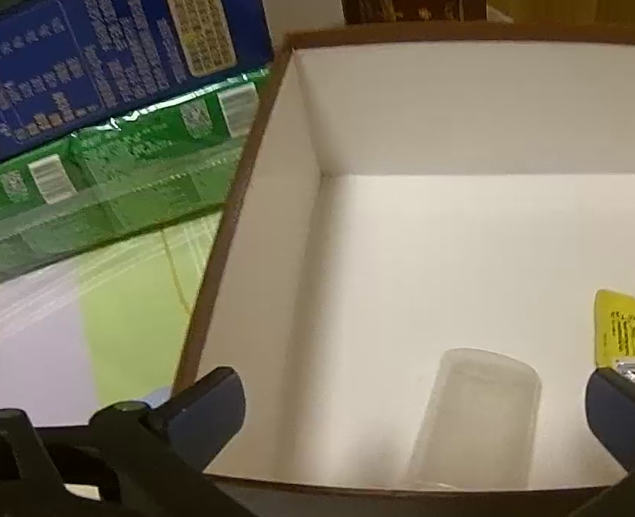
big open box (x, y):
(x=305, y=116)
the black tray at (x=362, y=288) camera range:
can't see any black tray
can see the green pack:
Y
blue carton (x, y):
(x=68, y=62)
